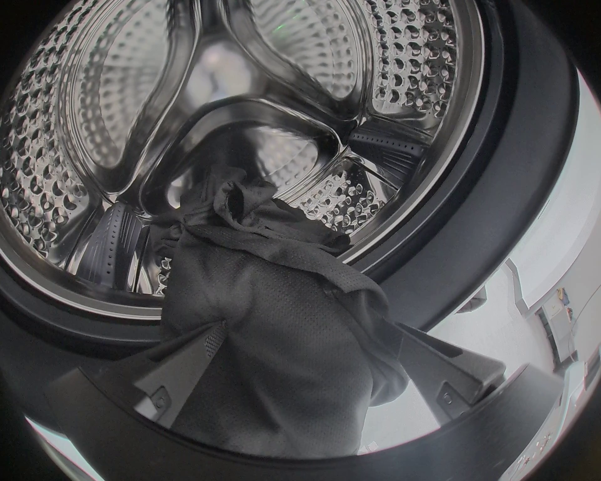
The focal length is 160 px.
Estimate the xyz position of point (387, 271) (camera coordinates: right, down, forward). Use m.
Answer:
(0.067, 0.024, 0.115)

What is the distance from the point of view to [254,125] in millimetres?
206

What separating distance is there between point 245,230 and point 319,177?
24.7 cm

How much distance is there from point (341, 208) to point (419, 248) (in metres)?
0.182

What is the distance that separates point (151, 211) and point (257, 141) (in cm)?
21.1

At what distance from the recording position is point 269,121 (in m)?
0.210

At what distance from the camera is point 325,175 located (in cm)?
31.4

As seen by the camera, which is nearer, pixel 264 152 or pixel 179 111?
pixel 179 111

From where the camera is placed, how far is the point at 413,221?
0.114 m

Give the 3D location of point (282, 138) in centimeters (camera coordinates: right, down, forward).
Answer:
(-2.9, -17.0, 24.4)

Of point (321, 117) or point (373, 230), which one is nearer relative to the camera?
point (373, 230)

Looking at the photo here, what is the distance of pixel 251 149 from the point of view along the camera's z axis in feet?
0.765

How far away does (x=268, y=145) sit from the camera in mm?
242

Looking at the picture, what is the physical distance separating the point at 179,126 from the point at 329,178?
266mm

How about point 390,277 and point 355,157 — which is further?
point 355,157

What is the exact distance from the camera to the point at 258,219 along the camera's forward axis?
0.141 meters

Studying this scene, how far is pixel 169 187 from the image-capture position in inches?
8.19
